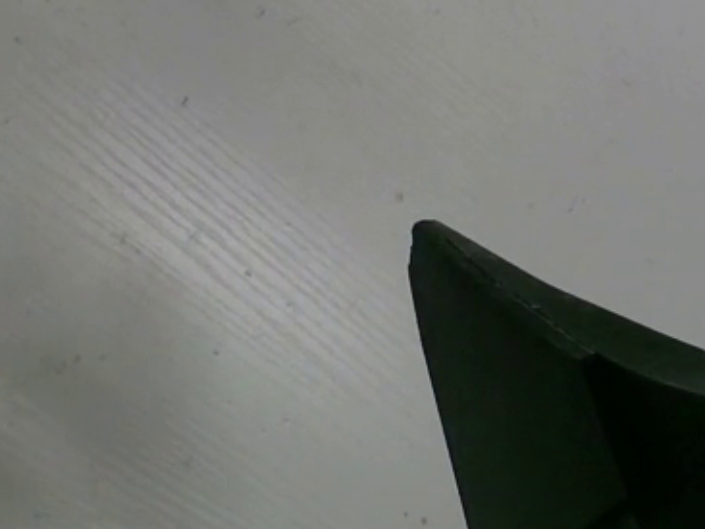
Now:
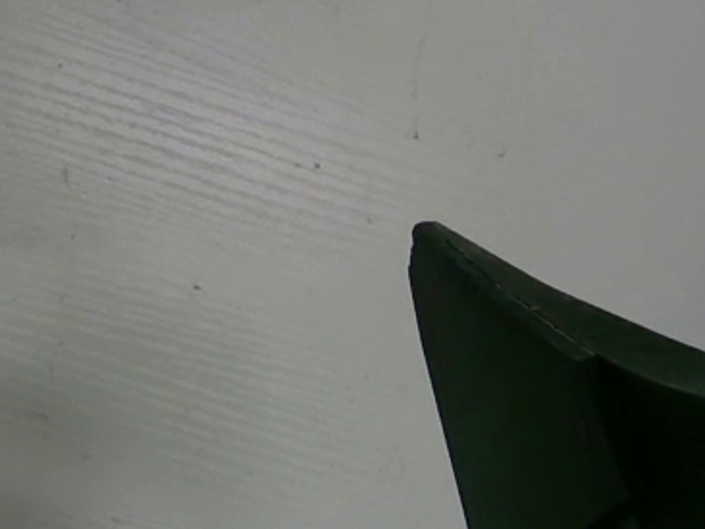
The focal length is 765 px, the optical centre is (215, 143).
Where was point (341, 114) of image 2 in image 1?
hidden
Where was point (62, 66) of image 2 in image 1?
[218, 355]
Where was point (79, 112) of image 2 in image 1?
[219, 405]
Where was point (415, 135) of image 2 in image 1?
hidden
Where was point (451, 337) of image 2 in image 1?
on the gripper
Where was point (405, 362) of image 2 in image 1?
out of view
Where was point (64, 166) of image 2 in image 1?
[189, 455]
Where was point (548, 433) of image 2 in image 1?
on the gripper
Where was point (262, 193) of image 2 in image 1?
out of view
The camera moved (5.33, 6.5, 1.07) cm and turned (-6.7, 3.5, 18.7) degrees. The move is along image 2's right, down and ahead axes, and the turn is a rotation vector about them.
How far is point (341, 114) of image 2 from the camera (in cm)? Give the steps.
Same point in image 1: hidden, so can't triangulate
Depth by eye ≈ 27.4 cm
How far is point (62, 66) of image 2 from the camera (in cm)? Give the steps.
Same point in image 1: (218, 355)
Lens distortion: small
Corrected for the turn = (218, 355) rotated by (6.7, -3.5, -18.7) degrees = (224, 258)
Disparity in y = 258 - 66 = 192 px
Pixels from centre = 258 - 143 = 115 px
Depth = (focal length · move down - pixels from centre · move ahead) / disparity = (765 · 6.5 - 115 · 1.07) / 192 = (4972.5 - 123.05) / 192 = 4849.45 / 192 = 25.3 cm
